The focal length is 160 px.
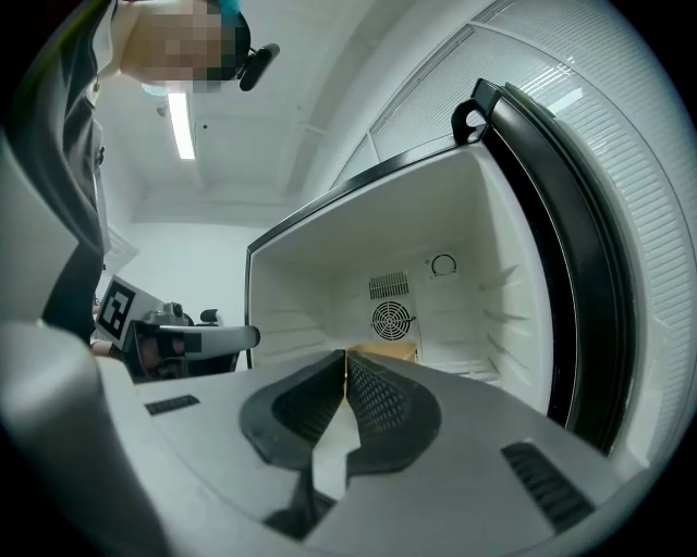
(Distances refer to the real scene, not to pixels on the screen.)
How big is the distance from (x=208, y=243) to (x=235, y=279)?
739mm

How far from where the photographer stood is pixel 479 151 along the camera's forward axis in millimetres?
100

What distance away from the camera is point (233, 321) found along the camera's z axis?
1.956 meters

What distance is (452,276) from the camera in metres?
0.280

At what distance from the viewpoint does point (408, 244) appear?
291mm

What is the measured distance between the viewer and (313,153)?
2.221 m

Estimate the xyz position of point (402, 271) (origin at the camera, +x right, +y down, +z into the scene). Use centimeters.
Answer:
(11.5, -0.6, 33.9)

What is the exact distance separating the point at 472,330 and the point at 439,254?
0.512 ft

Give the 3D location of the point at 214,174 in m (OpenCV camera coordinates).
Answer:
(-2.322, -1.724, 2.103)

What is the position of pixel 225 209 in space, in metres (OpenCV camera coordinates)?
(-2.067, -1.095, 2.292)

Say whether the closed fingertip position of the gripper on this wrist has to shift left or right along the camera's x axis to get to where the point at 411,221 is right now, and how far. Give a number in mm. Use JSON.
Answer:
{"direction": "right", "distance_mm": 93}

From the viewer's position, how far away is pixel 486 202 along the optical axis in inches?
4.59

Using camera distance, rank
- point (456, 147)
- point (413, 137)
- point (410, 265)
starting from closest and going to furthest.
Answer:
point (456, 147) → point (410, 265) → point (413, 137)

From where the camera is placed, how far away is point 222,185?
92.09 inches

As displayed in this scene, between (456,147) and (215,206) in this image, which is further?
(215,206)

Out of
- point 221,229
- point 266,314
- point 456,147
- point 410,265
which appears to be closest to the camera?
point 456,147

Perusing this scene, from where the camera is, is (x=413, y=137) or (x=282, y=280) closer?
(x=282, y=280)

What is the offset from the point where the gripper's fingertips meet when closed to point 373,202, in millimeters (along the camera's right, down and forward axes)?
(35, -135, 71)

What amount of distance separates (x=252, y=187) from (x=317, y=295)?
325.1cm

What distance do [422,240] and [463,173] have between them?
0.159 m

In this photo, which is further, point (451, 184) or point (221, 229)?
point (221, 229)

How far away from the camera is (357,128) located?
1.212 m

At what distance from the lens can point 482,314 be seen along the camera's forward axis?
0.759 feet

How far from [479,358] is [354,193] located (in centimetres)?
33.5

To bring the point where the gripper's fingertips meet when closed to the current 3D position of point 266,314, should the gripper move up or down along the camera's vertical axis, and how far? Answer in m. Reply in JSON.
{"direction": "down", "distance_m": 0.026}

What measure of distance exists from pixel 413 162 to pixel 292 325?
13.78 inches

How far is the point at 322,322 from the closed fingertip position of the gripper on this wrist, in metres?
0.319
